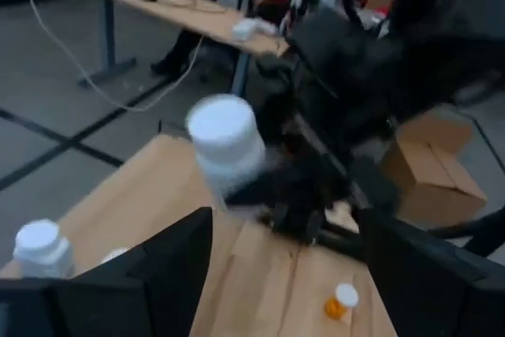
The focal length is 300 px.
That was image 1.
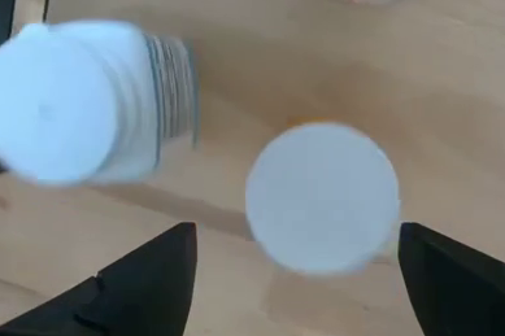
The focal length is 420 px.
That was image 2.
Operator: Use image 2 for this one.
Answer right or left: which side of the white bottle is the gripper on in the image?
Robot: right
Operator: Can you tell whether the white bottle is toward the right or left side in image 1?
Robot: left
